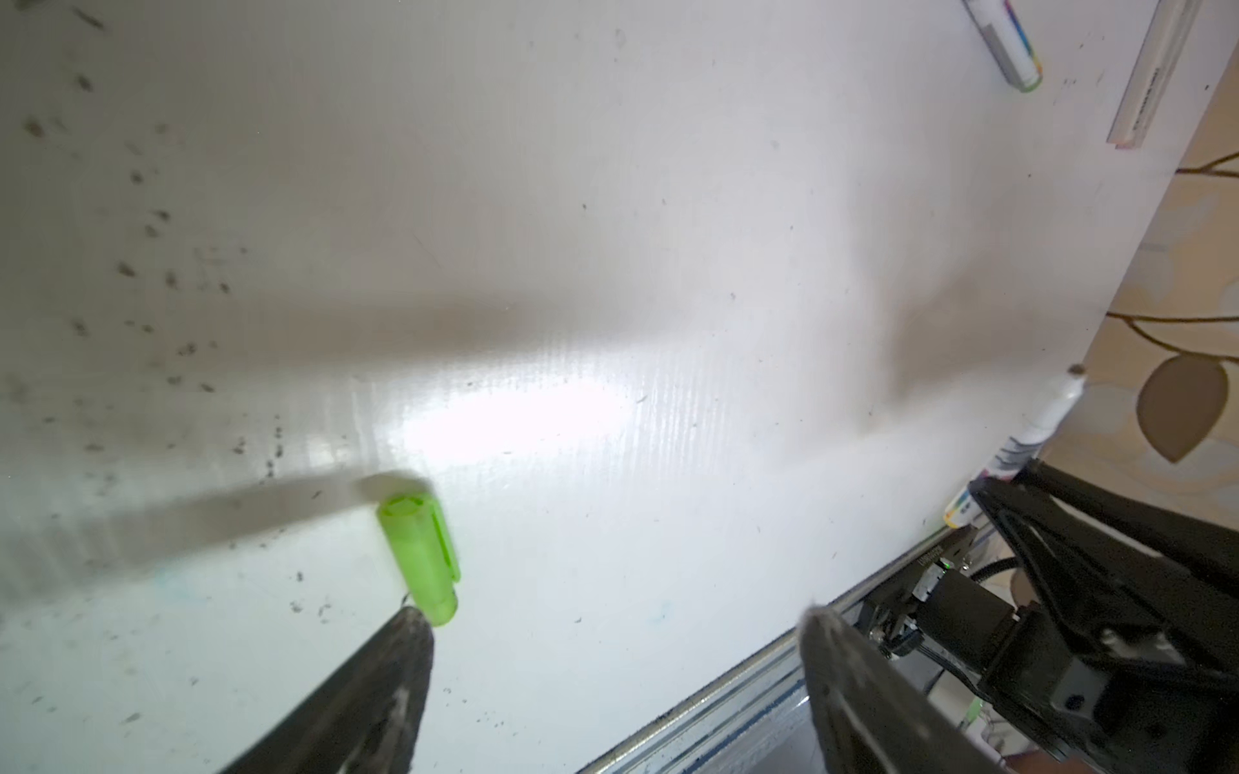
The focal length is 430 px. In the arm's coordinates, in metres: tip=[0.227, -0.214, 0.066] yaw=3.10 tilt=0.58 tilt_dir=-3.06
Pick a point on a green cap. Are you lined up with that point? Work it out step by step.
Green cap: at (419, 560)
Going straight down, the gripper lands at: (515, 493)
Gap right in the picture ≈ -0.032 m
Gap up in the picture ≈ -0.003 m
Picture right, in the arm's axes = (cos(yaw), sin(yaw)) = (cos(3.10), sin(3.10)) = (-0.999, 0.042)
Picture up, in the arm's axes = (-sin(yaw), cos(yaw)) = (-0.042, -0.999)
Move = gap right * picture right + gap up * picture up = -0.032 * (-0.999, 0.042) + (-0.003) * (-0.042, -0.999) = (0.032, 0.002) m
New position = tip + move = (0.227, -0.214) + (0.032, 0.002) = (0.259, -0.212) m
Distance to move = sqrt(0.032^2 + 0.002^2) = 0.032 m
Lined up (within 0.02 m)? 0.032 >= 0.02, so no
